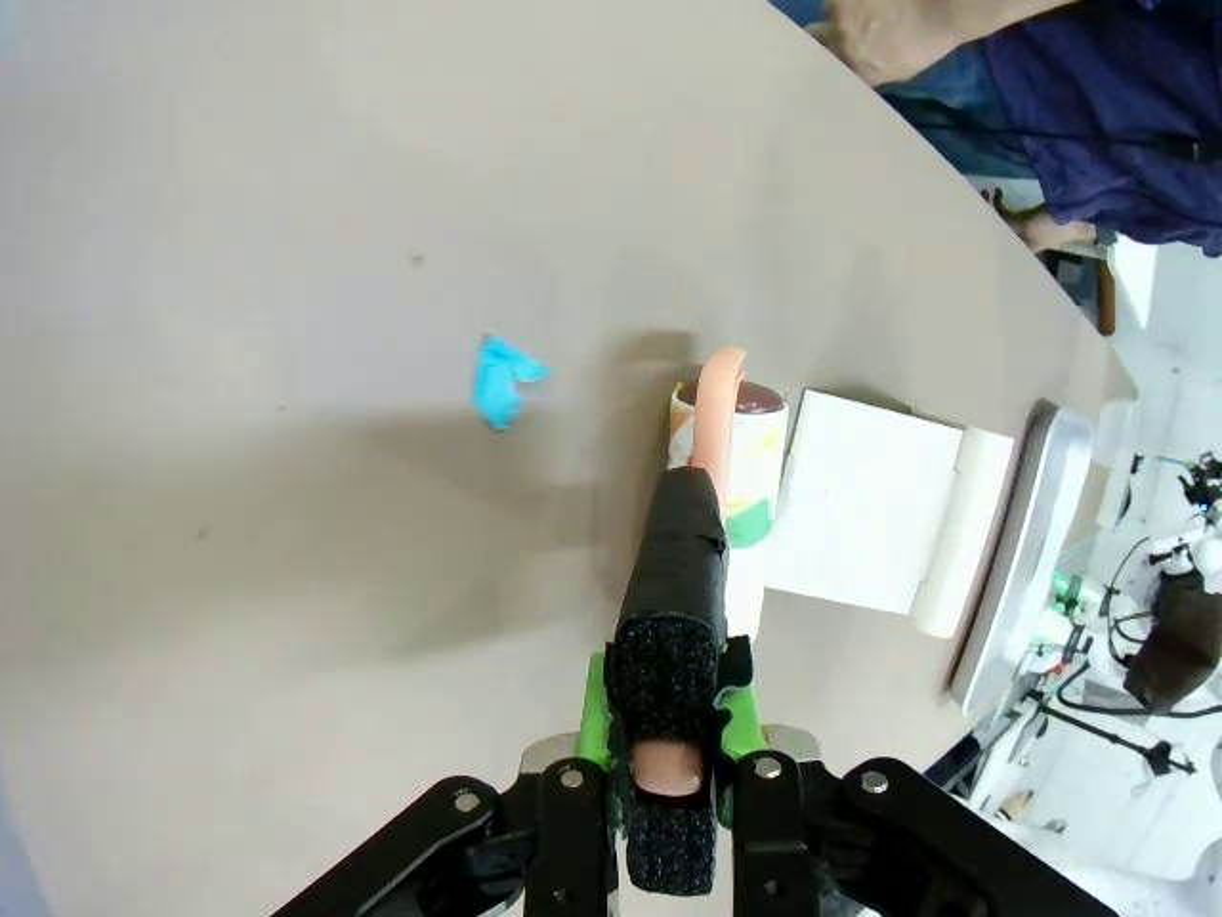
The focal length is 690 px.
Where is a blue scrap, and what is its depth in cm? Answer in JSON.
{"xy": [503, 379], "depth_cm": 21.8}
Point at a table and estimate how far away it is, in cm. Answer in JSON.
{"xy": [230, 289], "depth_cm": 15.6}
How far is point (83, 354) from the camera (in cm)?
13.5
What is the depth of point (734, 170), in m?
0.26
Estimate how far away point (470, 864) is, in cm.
8.7
